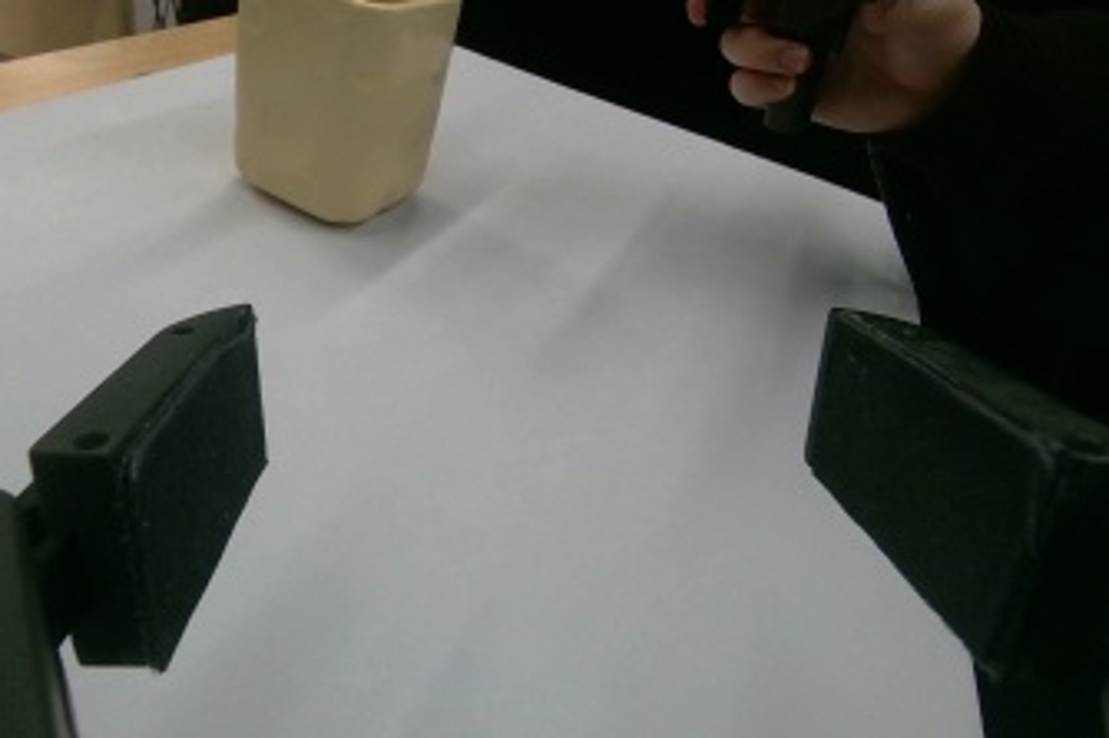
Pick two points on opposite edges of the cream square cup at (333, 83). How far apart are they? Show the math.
Physical size ≈ 10.1 cm
Endpoints: (235, 67), (441, 101)
Size in the image = sqrt((441 - 235)^2 + (101 - 67)^2) = 209 px
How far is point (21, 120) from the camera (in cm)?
38.5
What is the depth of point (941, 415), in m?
0.077
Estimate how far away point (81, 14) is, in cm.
177.1
